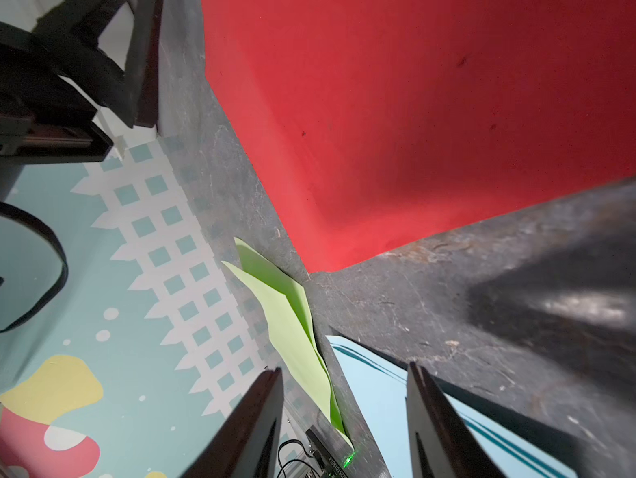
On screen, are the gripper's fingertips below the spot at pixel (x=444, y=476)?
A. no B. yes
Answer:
A
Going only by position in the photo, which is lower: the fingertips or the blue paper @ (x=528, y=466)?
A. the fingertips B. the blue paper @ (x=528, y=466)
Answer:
B
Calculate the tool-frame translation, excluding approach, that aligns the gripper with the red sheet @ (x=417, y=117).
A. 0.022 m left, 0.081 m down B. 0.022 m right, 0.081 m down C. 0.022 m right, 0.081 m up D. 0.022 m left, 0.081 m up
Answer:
C
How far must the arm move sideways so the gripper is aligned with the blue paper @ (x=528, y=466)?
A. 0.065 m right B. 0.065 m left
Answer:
A
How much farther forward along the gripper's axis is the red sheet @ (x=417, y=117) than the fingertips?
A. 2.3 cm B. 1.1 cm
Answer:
A
